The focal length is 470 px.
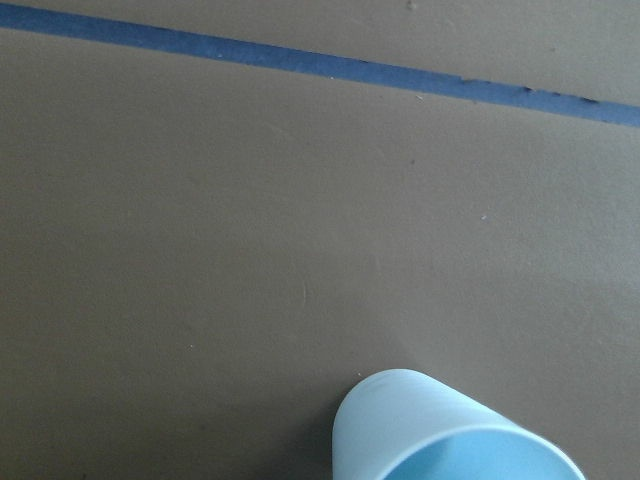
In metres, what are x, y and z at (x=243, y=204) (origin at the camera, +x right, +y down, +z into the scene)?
(-0.034, -0.017, 0.203)

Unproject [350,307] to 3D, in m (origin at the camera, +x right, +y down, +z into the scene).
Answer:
(0.014, 0.029, 0.209)

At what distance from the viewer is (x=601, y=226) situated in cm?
22.3

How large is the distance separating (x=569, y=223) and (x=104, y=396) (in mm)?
224

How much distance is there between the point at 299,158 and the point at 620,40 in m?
0.167

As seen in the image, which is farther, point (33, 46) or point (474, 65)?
point (474, 65)

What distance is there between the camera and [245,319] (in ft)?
0.669

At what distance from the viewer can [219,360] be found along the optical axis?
7.99 inches

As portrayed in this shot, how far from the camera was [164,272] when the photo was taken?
200mm

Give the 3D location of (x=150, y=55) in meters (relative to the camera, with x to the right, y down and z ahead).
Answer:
(-0.072, -0.080, 0.198)

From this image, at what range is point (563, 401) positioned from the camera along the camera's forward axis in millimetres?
222

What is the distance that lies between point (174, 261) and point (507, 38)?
0.183m

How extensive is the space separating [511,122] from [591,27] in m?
0.062

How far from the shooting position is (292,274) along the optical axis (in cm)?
20.6

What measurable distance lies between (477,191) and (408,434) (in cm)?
11.6

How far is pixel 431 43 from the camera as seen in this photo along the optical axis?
0.212 metres

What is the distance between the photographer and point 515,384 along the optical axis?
219mm

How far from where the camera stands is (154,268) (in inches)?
7.84

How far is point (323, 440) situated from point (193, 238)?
107 mm
